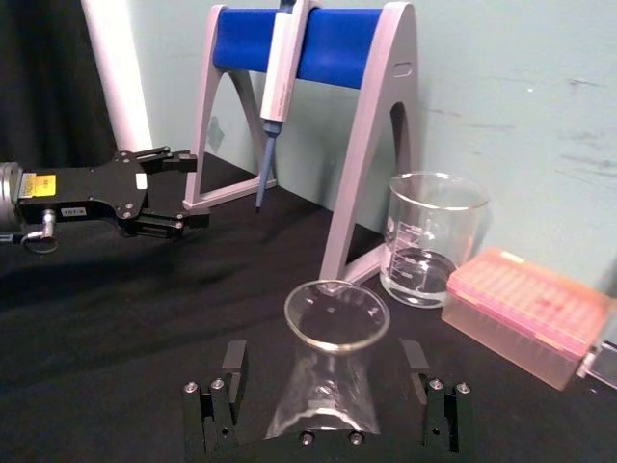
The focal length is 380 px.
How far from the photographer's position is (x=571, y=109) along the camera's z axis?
0.320 metres

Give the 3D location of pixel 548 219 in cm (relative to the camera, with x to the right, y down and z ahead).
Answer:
(23.1, -1.2, 36.0)

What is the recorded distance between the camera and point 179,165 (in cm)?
37.9

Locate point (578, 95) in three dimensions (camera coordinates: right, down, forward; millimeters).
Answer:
(227, -114, 313)

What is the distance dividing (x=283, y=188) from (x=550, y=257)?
41.2 cm

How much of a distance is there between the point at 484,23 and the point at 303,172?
326 mm

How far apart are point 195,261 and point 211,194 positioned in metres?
0.172

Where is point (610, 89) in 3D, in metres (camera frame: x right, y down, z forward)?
(0.241, -0.113, 0.298)

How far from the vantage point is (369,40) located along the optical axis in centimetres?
33.4

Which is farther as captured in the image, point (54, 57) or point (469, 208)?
point (54, 57)

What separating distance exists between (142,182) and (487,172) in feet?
1.110

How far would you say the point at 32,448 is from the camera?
25.3cm

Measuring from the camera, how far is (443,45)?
382 millimetres

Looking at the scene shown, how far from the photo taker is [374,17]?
0.328 metres

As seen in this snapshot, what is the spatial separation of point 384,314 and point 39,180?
306mm

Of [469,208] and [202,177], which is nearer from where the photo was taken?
[469,208]

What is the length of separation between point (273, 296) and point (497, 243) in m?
0.246

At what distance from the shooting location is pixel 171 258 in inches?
17.92

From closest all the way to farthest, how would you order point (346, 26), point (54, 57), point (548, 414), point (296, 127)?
1. point (548, 414)
2. point (346, 26)
3. point (296, 127)
4. point (54, 57)

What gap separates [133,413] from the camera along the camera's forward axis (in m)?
0.277

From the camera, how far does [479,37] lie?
356 millimetres

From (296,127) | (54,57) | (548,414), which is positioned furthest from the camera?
(54,57)

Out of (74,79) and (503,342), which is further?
(74,79)
